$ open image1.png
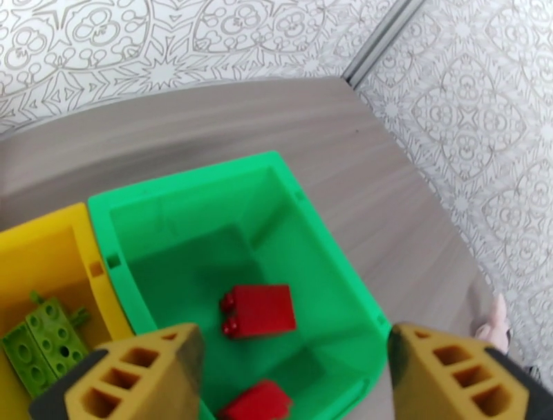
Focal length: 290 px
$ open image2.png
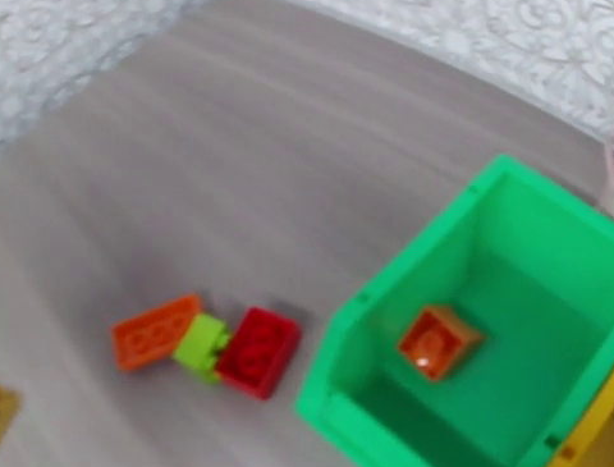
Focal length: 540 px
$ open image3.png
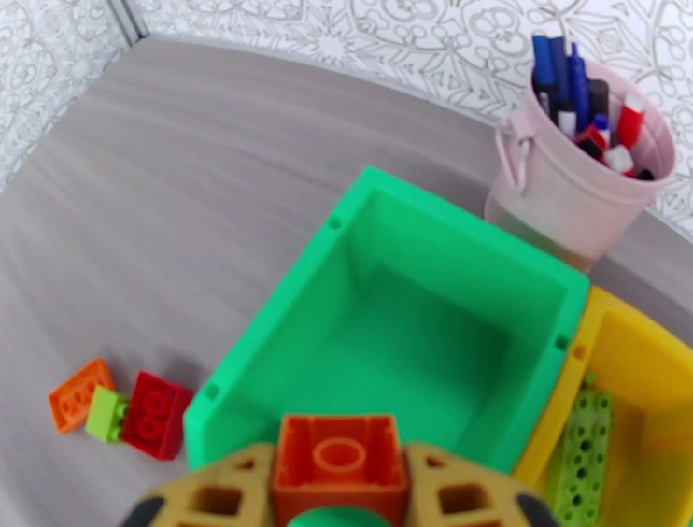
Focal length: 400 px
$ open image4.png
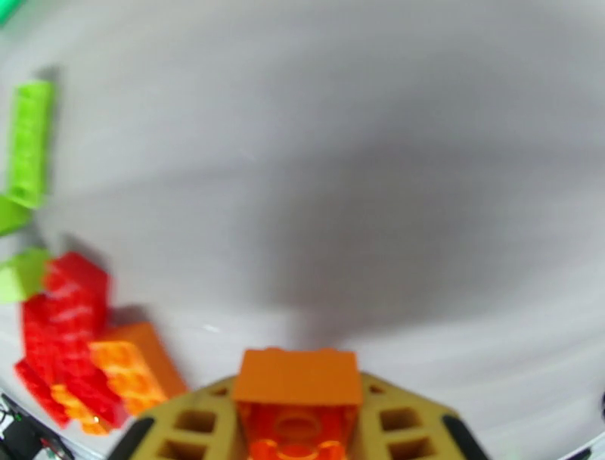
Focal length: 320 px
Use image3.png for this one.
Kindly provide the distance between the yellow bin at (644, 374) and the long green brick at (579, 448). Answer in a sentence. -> The real-world distance between the yellow bin at (644, 374) and the long green brick at (579, 448) is approximately 5.5 cm.
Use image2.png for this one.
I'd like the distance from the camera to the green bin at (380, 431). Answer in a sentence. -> From the lens, the green bin at (380, 431) is about 24.7 cm away.
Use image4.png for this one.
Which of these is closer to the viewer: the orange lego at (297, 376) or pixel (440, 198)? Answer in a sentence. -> Of the orange lego at (297, 376) and pixel (440, 198), the lower depth value goes to the orange lego at (297, 376).
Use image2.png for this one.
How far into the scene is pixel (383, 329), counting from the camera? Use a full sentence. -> The distance between the camera and pixel (383, 329) comes out to 28.1 cm.
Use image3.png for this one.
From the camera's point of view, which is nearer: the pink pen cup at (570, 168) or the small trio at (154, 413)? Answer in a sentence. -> Of the pink pen cup at (570, 168) and the small trio at (154, 413), the shallower in depth is the pink pen cup.
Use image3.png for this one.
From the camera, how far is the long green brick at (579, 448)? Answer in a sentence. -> The z-distance from the camera to the long green brick at (579, 448) is 16.6 cm.
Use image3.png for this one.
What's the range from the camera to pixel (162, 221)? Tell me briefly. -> In camera coordinates, pixel (162, 221) has a depth of 27.8 cm.
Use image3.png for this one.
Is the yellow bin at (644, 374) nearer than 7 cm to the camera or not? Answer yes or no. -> no
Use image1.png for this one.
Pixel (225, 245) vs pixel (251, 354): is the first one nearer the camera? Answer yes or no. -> no
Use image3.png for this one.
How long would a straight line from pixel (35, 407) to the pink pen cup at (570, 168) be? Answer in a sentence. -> From pixel (35, 407) to the pink pen cup at (570, 168) it is 39.2 cm.
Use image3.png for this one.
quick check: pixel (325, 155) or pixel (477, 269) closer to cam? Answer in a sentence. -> Between pixel (325, 155) and pixel (477, 269), the one more in the foreground is pixel (477, 269).
